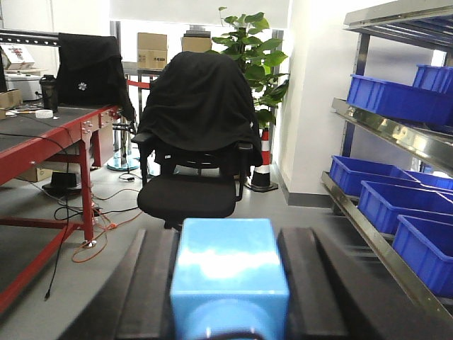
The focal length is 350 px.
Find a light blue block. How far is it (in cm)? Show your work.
Pixel: (230, 265)
Edges: (172, 279), (287, 279)
Apparent span = 287 - 172 = 115 px
Physical span ~ 2.7 cm
Depth = focal length * physical span / apparent span = 350 * 2.7 / 115 = 8.2 cm
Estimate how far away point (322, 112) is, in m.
2.475
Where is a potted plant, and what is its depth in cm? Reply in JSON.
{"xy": [248, 49], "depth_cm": 288.0}
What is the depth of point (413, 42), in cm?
199.5
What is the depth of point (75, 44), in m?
2.074
